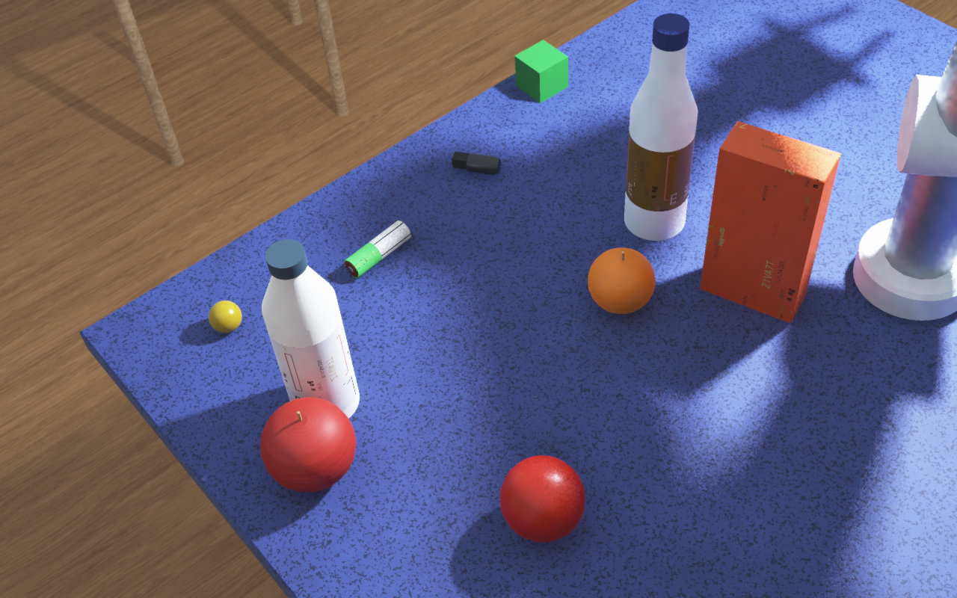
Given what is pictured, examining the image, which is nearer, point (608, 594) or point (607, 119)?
point (608, 594)

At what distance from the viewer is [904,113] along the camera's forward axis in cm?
93.4

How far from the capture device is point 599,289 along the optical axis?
3.291ft

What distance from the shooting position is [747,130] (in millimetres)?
925

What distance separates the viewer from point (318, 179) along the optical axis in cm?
239.2

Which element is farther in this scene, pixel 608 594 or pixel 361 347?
pixel 361 347

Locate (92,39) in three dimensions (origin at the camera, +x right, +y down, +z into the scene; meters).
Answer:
(-0.953, -0.639, 2.767)

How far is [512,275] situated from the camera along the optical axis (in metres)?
1.073

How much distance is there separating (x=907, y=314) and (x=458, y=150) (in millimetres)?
479

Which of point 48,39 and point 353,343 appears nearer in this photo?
point 353,343

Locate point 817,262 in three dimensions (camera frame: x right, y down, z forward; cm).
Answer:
(32.1, -3.4, 106.0)

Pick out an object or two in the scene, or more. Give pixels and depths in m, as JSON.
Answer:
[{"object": "battery", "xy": [377, 249], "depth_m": 1.080}]

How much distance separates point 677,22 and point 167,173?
5.632 ft

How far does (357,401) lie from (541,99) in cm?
43.6

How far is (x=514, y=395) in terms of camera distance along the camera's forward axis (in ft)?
3.219

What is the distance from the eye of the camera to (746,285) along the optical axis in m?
1.010

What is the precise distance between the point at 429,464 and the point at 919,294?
454 millimetres

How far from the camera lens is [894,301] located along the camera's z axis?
3.271 ft
